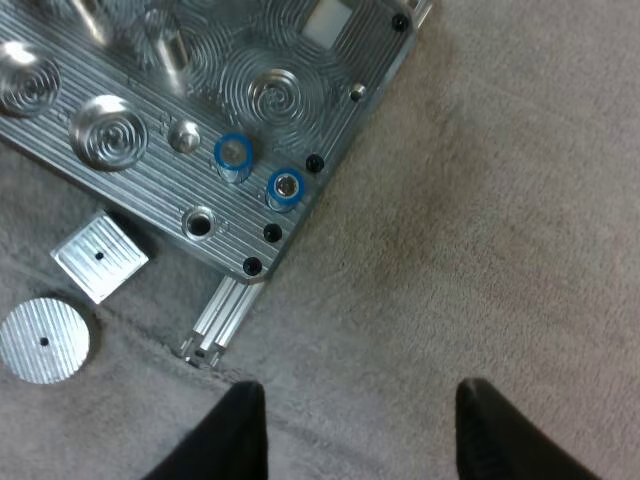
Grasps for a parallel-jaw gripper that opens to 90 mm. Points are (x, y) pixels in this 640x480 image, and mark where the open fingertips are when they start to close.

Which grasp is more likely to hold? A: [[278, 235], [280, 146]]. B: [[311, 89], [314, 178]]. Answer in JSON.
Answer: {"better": "A", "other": "finger_hits_object"}

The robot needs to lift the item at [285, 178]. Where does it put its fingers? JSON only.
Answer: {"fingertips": [[251, 168], [313, 213]]}

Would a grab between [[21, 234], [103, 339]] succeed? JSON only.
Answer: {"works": false, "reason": "slips"}

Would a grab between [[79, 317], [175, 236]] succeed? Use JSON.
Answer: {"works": false, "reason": "blocked"}

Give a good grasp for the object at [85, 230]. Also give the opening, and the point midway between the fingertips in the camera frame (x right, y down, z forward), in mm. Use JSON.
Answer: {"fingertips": [[54, 274], [148, 221]], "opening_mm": 64, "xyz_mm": [-139, -1, 377]}

